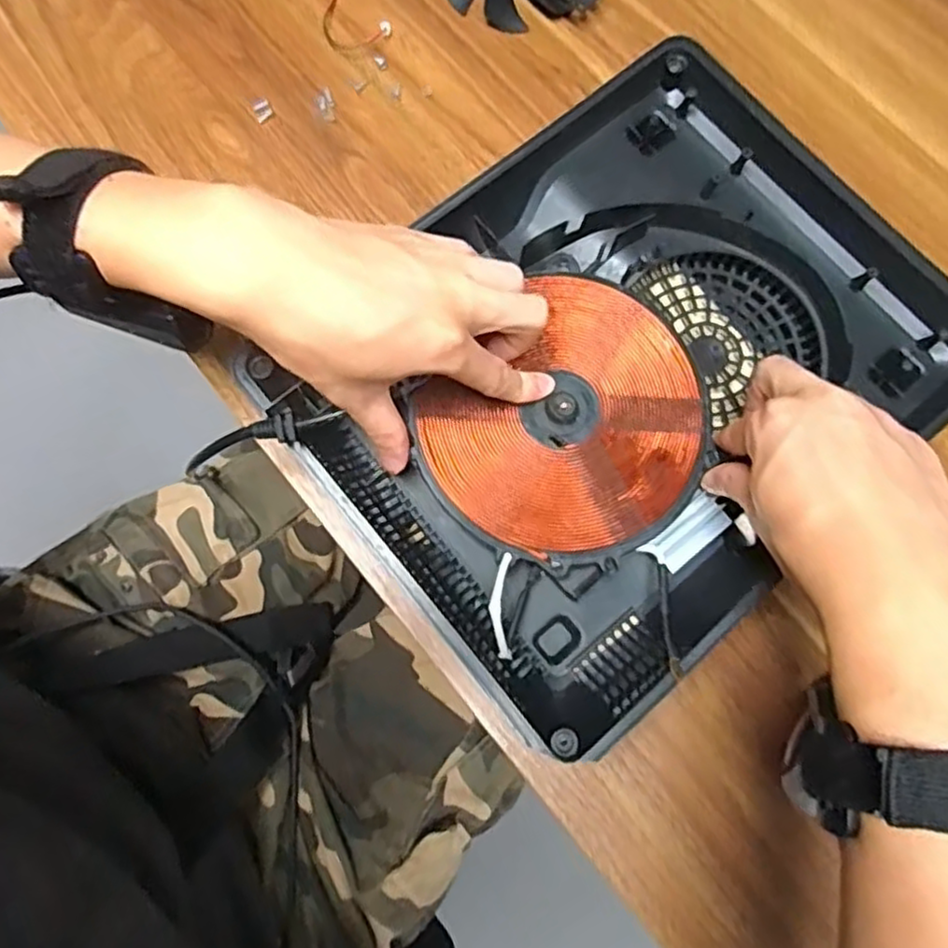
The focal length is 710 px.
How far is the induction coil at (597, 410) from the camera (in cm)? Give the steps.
Opposite edges: (466, 523), (670, 328)
Real span ≈ 15.1 cm
Span in the image = √((670 - 466)² + (523 - 328)²) = 282 px
Distance from the camera = focal length × real span / span in the image = 710 × 15.1 / 282 = 38.0 cm
